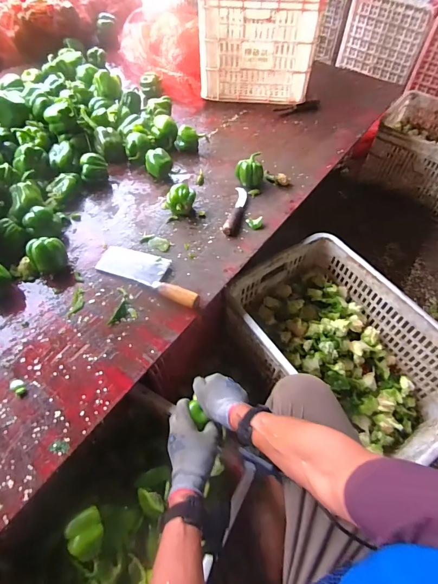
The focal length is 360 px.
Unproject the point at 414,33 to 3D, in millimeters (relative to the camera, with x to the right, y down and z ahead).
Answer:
(802, -1060, 1462)

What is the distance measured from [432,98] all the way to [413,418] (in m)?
1.277

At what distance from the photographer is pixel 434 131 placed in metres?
1.494

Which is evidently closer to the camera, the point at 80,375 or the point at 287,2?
the point at 80,375

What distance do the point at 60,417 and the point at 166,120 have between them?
791 mm

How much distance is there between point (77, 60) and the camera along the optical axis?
1.207 metres

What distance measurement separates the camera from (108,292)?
2.492ft

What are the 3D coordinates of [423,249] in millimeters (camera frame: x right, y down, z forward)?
(755, -157, 1318)

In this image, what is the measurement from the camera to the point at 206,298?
0.741 metres

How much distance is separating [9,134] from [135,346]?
0.725 m

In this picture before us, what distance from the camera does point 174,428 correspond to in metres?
0.607

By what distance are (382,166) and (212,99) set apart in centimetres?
73.1

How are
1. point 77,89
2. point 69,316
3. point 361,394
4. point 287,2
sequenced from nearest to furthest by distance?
point 69,316 → point 361,394 → point 287,2 → point 77,89

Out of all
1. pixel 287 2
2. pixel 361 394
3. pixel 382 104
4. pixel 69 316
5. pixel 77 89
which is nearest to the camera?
pixel 69 316

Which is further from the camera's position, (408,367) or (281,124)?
(281,124)

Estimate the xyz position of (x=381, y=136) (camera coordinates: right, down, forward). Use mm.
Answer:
(634, -607, 1387)

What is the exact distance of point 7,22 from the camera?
121.6cm

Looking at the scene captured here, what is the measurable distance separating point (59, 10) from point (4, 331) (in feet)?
3.999

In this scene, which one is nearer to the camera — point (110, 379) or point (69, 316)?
point (110, 379)

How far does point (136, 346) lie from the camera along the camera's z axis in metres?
0.681

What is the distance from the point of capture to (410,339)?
2.853 feet

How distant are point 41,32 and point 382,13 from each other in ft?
4.498

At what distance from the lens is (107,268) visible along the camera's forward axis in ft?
2.600
